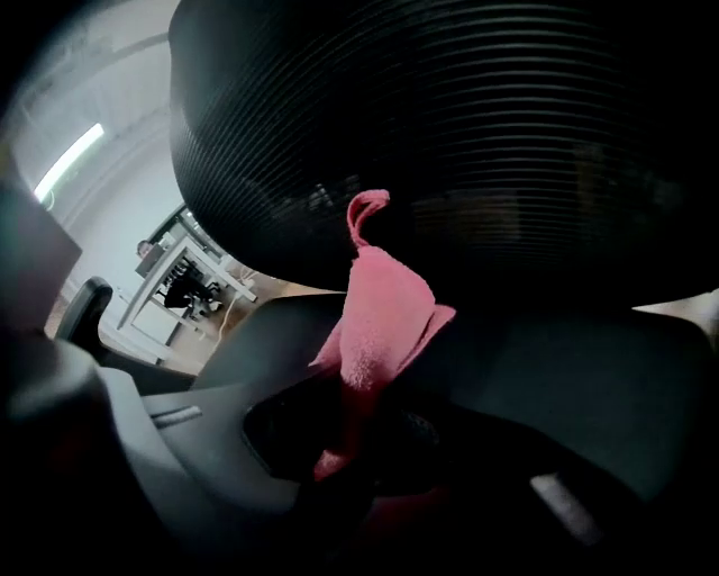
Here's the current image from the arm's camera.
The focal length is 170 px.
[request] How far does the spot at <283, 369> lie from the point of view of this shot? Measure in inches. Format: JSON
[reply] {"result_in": 5.2}
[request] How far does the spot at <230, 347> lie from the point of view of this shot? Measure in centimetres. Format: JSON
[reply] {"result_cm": 17.1}
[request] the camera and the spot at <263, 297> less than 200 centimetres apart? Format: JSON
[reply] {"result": true}
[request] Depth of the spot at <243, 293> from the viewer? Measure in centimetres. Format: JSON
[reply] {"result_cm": 119.6}
